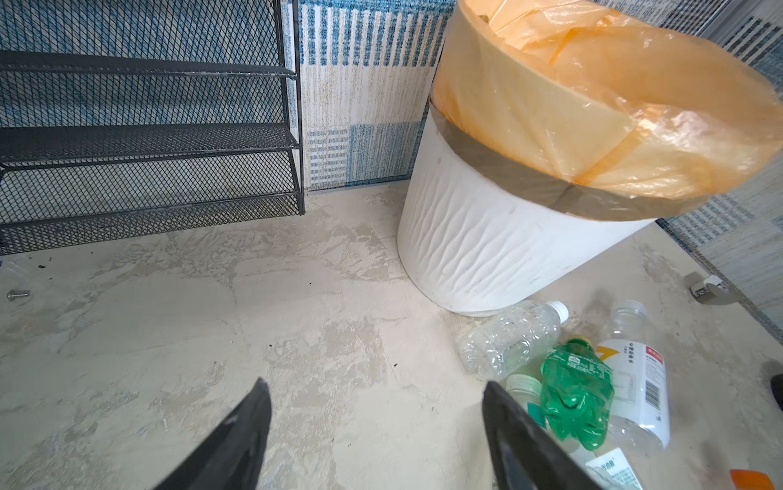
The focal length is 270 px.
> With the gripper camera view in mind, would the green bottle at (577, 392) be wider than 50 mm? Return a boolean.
true
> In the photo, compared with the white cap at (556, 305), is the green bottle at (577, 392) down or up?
down
